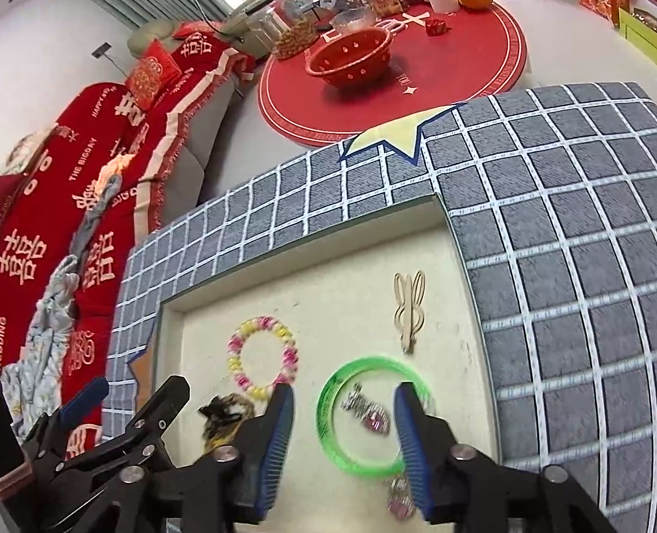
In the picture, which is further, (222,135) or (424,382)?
(222,135)

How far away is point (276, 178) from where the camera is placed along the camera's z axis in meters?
0.347

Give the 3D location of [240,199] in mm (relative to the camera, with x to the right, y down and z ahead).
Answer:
(-103, -81, 366)

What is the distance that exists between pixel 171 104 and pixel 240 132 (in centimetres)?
47.8

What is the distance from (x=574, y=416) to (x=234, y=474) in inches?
6.86

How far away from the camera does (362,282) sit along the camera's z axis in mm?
230

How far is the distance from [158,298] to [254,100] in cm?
185.9

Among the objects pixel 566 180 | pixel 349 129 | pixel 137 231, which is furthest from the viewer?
pixel 137 231

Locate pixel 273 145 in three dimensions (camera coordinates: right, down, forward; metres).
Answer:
(-0.263, -0.584, 1.455)

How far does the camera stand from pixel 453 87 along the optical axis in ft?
1.446

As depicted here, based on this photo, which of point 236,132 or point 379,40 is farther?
point 236,132

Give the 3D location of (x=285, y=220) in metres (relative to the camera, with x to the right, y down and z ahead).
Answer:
(-0.041, -0.044, 0.304)

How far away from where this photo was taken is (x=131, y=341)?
386mm

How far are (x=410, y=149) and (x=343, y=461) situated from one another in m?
0.255

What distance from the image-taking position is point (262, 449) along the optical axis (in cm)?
7.9

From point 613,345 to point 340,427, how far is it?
183mm

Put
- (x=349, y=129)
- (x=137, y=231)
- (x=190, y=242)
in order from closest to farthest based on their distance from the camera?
1. (x=190, y=242)
2. (x=349, y=129)
3. (x=137, y=231)

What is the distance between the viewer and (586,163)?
17.7 centimetres

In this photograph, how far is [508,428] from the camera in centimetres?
14.3

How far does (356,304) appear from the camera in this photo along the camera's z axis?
0.225 meters

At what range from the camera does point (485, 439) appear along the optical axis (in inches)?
5.75

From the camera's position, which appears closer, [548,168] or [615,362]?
[615,362]

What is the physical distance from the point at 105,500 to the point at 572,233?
0.261m
